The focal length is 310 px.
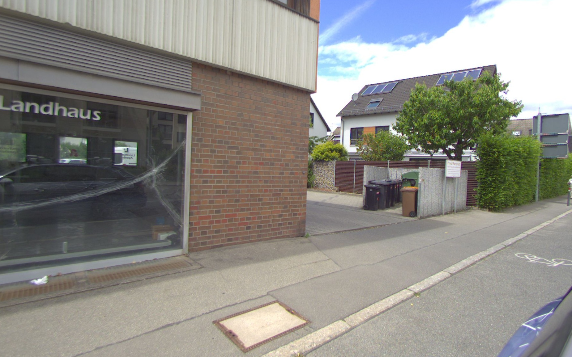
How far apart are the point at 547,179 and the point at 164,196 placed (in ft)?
71.1

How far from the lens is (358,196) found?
1578cm

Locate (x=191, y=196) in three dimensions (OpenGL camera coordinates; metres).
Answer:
(-1.54, -0.28, -4.97)

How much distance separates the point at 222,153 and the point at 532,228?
869 centimetres

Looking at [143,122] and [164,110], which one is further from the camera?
[143,122]

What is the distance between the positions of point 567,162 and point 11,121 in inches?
1174

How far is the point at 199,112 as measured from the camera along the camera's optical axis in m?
5.00

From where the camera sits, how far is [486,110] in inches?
503

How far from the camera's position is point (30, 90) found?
12.0ft

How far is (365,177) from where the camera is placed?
11622 millimetres

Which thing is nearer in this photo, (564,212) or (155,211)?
(155,211)

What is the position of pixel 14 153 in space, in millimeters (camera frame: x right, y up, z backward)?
(-10341, 923, -11639)

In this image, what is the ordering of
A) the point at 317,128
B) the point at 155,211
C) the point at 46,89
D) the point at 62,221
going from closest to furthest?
the point at 46,89 → the point at 62,221 → the point at 155,211 → the point at 317,128

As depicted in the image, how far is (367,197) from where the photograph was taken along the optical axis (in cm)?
1167

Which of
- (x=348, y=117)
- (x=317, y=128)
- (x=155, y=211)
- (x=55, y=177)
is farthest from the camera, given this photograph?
(x=317, y=128)

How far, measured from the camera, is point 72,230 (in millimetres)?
5893

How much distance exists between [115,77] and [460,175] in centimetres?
1160

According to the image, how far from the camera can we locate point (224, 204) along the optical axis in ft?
17.6

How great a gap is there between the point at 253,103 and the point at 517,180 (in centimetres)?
1292

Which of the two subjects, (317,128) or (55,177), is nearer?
(55,177)

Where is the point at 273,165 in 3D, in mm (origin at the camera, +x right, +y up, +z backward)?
(-242, 254, -6003)

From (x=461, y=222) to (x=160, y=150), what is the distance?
862 centimetres

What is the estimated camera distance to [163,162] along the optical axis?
4.66 m
